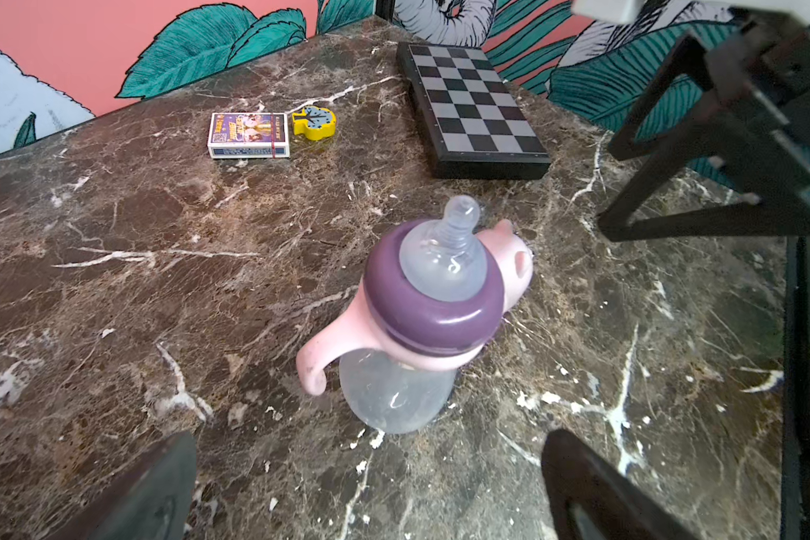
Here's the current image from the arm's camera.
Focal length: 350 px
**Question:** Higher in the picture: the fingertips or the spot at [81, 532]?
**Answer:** the fingertips

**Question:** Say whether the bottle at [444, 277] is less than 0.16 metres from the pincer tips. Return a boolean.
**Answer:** true

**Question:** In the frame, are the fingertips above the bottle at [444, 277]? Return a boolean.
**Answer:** false

